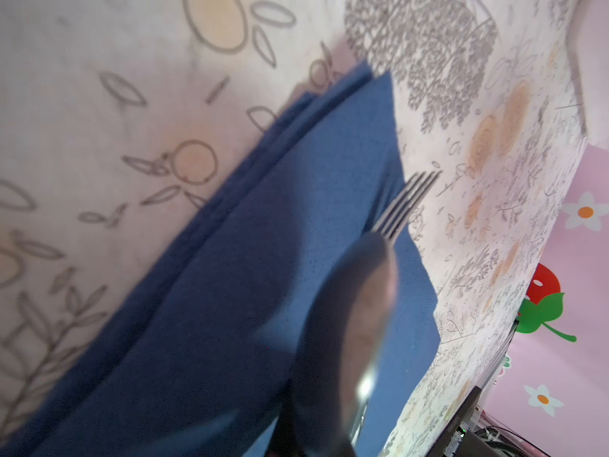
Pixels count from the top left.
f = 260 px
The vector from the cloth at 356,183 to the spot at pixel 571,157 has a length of 0.416 m.
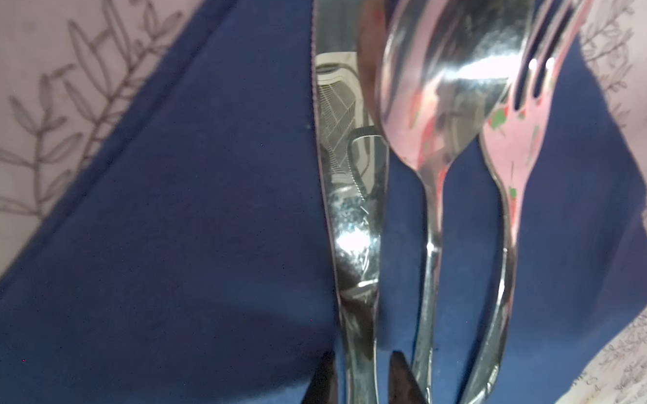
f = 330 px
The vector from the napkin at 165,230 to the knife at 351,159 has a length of 0.039 m.
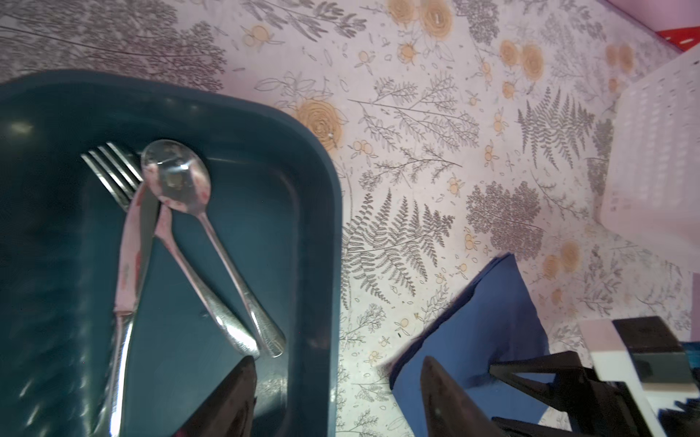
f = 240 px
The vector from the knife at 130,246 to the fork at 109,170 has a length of 0.046 m.
